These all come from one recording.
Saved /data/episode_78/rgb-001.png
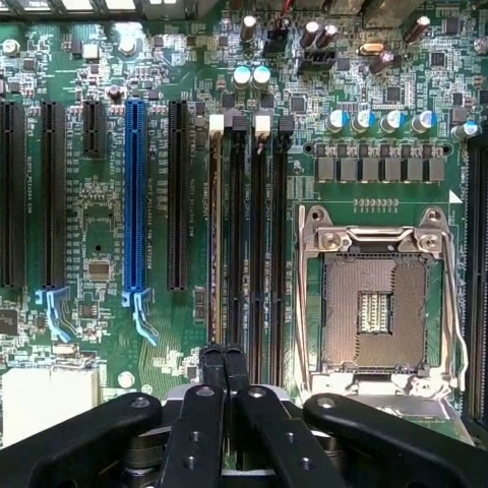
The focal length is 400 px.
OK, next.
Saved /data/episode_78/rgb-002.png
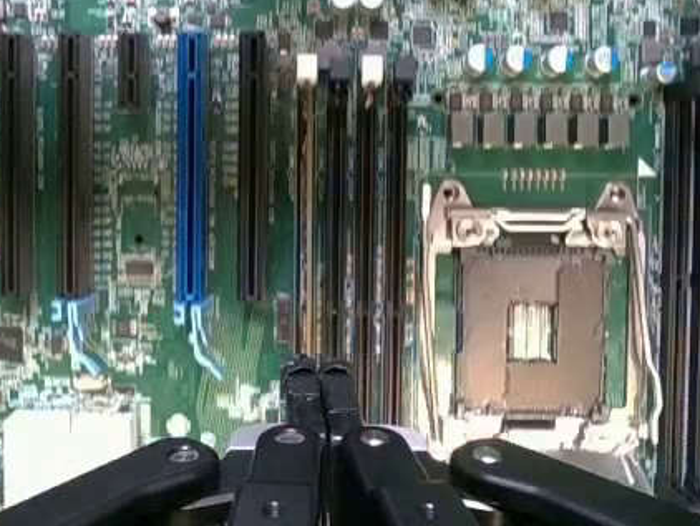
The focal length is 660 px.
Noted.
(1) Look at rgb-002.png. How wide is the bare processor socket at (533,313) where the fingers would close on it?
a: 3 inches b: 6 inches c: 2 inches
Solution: c
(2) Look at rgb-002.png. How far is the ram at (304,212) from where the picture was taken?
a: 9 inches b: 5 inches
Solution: a
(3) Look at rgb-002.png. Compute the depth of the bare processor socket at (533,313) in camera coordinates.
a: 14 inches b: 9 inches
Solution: b
